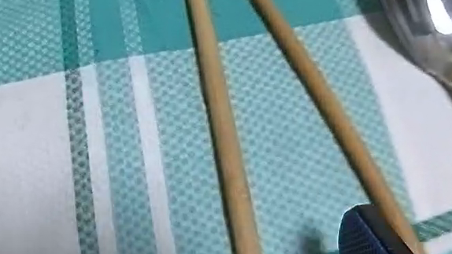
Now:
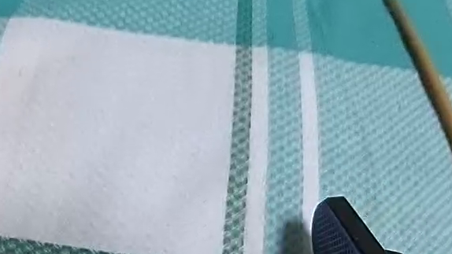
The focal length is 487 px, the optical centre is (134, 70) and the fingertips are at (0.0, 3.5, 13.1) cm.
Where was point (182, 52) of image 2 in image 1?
[15, 97]
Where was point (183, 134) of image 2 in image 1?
[29, 184]
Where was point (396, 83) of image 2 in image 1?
[245, 55]
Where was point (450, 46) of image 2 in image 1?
out of view
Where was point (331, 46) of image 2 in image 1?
[164, 37]
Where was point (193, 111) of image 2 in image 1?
[32, 158]
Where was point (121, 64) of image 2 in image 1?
out of view
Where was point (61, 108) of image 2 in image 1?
out of view
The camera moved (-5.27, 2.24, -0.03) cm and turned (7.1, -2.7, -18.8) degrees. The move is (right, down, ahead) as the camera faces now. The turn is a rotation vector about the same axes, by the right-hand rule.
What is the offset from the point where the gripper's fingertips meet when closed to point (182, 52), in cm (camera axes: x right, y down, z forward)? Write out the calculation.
Same point in image 1: (15, 97)
Lens distortion: small
Without the rotation = (15, 97) rotated by (-7.1, 2.7, 18.8) degrees = (26, 120)
Parallax in x = 26 − 182 = -156 px
Pixels from centre = 26 − 134 = -108 px
Depth = (focal length × move right − pixels from centre × move ahead) / parallax = (487 × (-5.27) − (-108) × (-0.03)) / (-156) = (-2566.49 − 3.24) / (-156) = -2569.73 / (-156) = 16.5 cm
Right of the camera = (x − centre x) × depth / focal length = (182 − 134) × 16.5 / 487 = 1.6 cm
Down from the camera = (y − centre y) × depth / focal length = (52 − 70) × 16.5 / 487 = -0.6 cm
From the fingertips = (right, down, depth) − fingertips = (1.6, -0.6, 16.5) − (0.0, 3.5, 13.1) = (1.6, -4.1, 3.4) cm
Would the fingertips close on that exact spot? no
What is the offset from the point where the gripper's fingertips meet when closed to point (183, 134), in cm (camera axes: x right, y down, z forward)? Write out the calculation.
Same point in image 1: (29, 184)
Lens distortion: small
Without the rotation = (29, 184) rotated by (-7.1, 2.7, 18.8) degrees = (8, 209)
Parallax in x = 8 − 183 = -175 px
Pixels from centre = 8 − 134 = -126 px
Depth = (focal length × move right − pixels from centre × move ahead) / parallax = (487 × (-5.27) − (-126) × (-0.03)) / (-175) = (-2566.49 − 3.78) / (-175) = -2570.27 / (-175) = 14.7 cm
Right of the camera = (x − centre x) × depth / focal length = (183 − 134) × 14.7 / 487 = 1.5 cm
Down from the camera = (y − centre y) × depth / focal length = (134 − 70) × 14.7 / 487 = 1.9 cm
From the fingertips = (right, down, depth) − fingertips = (1.5, 1.9, 14.7) − (0.0, 3.5, 13.1) = (1.5, -1.6, 1.6) cm
Would the fingertips close on that exact spot? no
